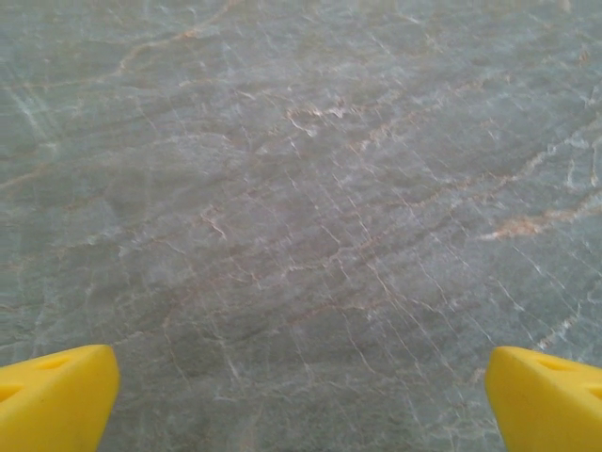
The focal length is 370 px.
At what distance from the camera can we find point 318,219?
0.19 meters

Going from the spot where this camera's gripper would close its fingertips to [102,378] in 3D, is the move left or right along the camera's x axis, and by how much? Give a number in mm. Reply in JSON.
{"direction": "left", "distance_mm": 48}

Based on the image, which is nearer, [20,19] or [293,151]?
[293,151]

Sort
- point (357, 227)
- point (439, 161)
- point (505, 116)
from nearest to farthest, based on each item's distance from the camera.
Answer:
point (357, 227) < point (439, 161) < point (505, 116)

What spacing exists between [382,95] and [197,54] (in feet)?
0.46

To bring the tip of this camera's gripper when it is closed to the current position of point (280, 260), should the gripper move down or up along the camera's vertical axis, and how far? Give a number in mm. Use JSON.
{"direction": "up", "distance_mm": 19}

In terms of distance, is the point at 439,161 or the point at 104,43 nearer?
the point at 439,161

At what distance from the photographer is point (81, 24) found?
0.30 m

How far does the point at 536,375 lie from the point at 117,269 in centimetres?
16.5

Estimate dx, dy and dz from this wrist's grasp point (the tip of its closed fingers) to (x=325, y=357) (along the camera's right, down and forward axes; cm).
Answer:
(1.1, 1.8, 5.6)

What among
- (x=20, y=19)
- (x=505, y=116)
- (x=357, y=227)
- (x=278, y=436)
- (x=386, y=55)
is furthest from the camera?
(x=20, y=19)

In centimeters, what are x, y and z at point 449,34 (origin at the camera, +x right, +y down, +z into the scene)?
(12.1, -15.2, 29.0)

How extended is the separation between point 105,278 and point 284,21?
0.809 feet

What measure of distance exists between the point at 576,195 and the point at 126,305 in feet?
0.76

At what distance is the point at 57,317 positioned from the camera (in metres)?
0.16

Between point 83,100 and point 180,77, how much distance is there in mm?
65

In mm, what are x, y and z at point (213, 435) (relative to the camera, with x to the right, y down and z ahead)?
(-30, 76, 133)

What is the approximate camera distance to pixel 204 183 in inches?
7.96

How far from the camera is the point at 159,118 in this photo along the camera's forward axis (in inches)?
9.20

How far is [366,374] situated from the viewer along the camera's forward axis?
14.5 centimetres

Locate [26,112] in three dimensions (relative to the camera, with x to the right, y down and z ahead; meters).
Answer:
(-0.175, -0.074, 0.238)

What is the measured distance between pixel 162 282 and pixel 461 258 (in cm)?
14.0

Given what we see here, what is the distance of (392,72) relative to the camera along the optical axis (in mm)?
261

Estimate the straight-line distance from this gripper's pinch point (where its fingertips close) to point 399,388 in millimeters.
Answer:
68

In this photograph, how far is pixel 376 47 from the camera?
0.28 metres

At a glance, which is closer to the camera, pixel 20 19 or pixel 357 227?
pixel 357 227

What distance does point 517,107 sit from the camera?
0.24m
